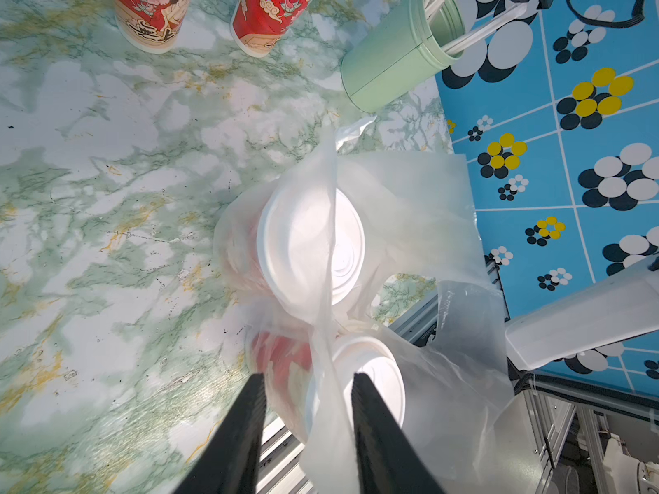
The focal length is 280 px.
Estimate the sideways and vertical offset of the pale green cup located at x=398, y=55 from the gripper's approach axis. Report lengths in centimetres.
To line the gripper up with the pale green cup located at x=398, y=55 in its own frame, it should move 13 cm right and 12 cm up.
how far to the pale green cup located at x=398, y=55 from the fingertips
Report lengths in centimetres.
The fingertips are 43 cm from the pale green cup located at x=398, y=55.
